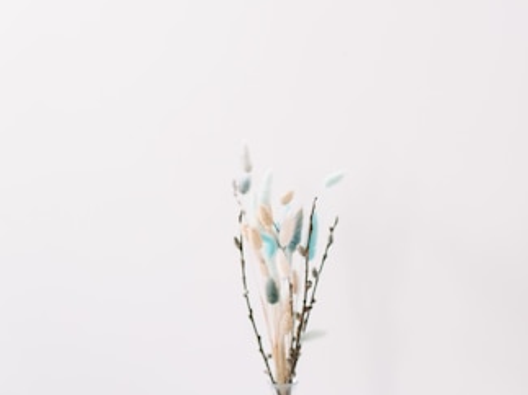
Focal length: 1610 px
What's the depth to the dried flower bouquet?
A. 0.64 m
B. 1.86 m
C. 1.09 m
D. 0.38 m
B
